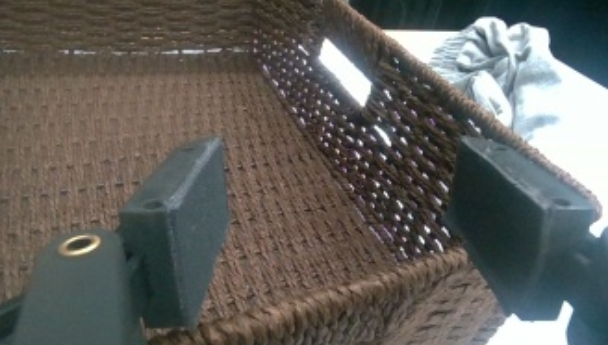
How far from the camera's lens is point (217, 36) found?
426mm

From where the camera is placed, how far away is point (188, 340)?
77mm

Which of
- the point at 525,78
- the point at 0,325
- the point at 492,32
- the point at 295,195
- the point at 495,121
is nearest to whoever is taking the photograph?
the point at 0,325

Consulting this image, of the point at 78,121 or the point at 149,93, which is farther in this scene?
the point at 149,93

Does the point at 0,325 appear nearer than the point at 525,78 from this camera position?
Yes

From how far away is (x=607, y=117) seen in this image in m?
0.527

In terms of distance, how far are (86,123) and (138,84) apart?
0.230 feet

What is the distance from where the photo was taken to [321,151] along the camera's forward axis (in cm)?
33.3

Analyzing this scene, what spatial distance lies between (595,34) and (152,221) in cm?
123.0

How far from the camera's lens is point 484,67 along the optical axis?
0.410m

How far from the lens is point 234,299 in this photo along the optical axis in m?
0.220

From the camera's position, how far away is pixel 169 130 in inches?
12.86

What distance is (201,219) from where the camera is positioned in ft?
0.293

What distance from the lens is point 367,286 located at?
0.330 ft

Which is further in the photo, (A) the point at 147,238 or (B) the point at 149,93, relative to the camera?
(B) the point at 149,93

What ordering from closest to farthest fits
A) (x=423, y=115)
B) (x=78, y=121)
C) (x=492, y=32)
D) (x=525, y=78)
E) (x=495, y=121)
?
(x=495, y=121), (x=423, y=115), (x=78, y=121), (x=525, y=78), (x=492, y=32)

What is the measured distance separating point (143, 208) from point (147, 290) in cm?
1.6

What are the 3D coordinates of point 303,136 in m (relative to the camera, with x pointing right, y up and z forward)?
(0.000, 0.031, 0.350)

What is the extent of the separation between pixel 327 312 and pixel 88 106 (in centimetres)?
30.7

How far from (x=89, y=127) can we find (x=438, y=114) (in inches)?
10.01

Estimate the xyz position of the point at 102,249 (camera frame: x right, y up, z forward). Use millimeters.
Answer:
(-36, -14, 72)

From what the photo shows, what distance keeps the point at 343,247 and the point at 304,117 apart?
0.137 m

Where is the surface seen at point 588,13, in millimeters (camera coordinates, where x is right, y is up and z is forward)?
(717, 399, 1000)
